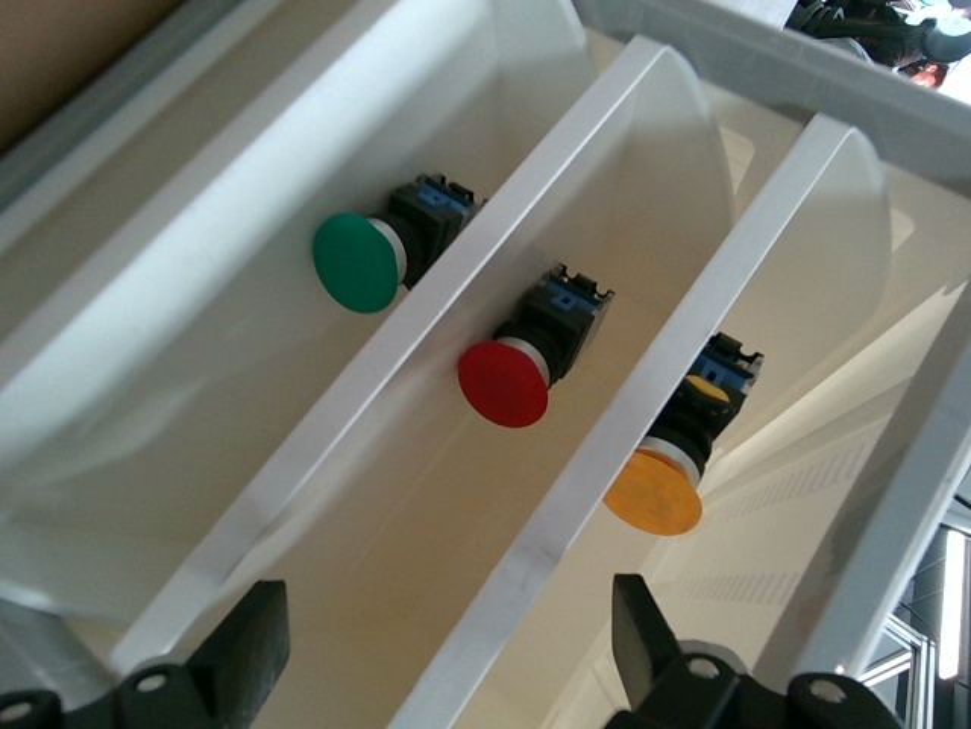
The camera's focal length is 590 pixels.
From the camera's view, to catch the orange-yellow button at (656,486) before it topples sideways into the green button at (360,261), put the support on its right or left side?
left
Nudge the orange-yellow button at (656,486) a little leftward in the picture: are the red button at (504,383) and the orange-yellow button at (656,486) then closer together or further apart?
closer together
